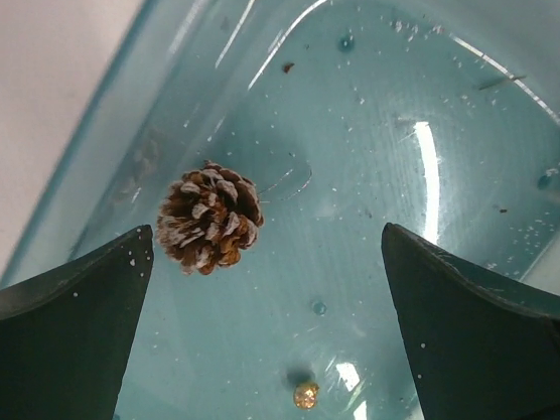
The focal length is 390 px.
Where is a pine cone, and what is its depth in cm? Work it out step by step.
Pixel: (211, 219)
Opposite edges: (169, 255), (251, 181)
Span in pixels = sqrt((251 - 169)**2 + (255 - 181)**2) = 110 px
Real span ~ 4.5 cm
Distance = focal length * real span / span in pixels = 390 * 4.5 / 110 = 16.0 cm
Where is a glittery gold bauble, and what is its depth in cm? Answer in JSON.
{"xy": [304, 396], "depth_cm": 22.0}
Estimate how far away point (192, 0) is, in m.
0.16
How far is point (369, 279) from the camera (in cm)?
20.9
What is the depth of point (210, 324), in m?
0.21
